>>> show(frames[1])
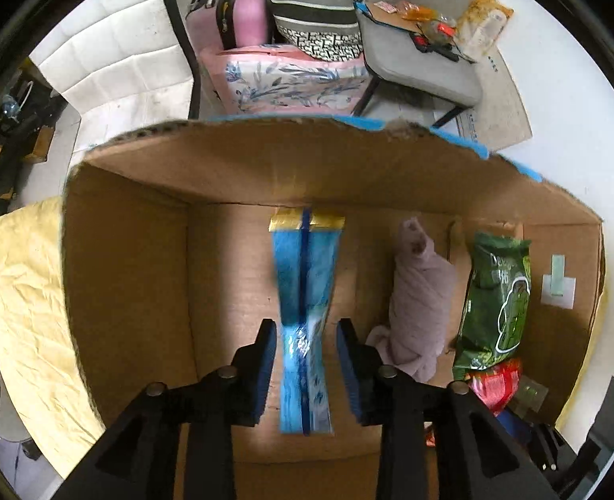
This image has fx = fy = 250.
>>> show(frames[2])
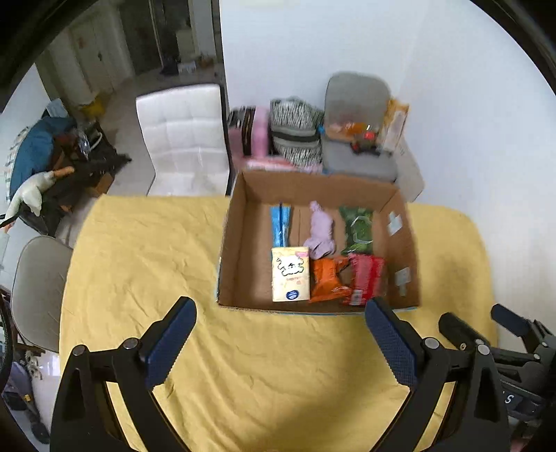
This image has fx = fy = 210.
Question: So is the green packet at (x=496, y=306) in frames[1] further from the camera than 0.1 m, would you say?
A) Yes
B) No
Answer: A) Yes

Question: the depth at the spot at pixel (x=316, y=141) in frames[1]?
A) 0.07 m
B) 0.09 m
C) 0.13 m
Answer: A) 0.07 m

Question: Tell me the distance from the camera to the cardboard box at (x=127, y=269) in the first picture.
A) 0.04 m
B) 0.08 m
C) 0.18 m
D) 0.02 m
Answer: B) 0.08 m

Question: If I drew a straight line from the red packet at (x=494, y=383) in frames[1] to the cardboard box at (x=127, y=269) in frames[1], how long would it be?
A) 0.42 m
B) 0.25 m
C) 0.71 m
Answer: B) 0.25 m

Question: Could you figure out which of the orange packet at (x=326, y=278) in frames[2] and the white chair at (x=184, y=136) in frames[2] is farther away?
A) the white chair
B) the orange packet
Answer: A) the white chair

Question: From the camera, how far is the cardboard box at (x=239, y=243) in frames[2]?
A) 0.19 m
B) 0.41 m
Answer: B) 0.41 m

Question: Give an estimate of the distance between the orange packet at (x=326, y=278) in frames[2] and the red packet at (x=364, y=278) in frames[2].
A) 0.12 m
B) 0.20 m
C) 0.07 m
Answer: C) 0.07 m

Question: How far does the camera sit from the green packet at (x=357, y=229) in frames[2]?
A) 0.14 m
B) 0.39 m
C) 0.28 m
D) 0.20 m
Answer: B) 0.39 m

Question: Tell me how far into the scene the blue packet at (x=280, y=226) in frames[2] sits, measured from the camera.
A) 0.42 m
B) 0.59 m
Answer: A) 0.42 m

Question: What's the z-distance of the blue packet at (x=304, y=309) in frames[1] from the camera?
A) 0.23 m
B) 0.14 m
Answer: B) 0.14 m

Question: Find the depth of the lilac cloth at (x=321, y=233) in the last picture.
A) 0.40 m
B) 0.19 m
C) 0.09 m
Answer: A) 0.40 m

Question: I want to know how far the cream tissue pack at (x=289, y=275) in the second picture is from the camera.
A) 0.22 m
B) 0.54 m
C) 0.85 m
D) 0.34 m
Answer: D) 0.34 m

